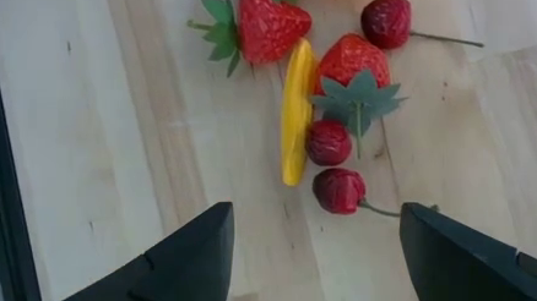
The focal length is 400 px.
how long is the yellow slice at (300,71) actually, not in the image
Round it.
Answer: 0.07 meters.
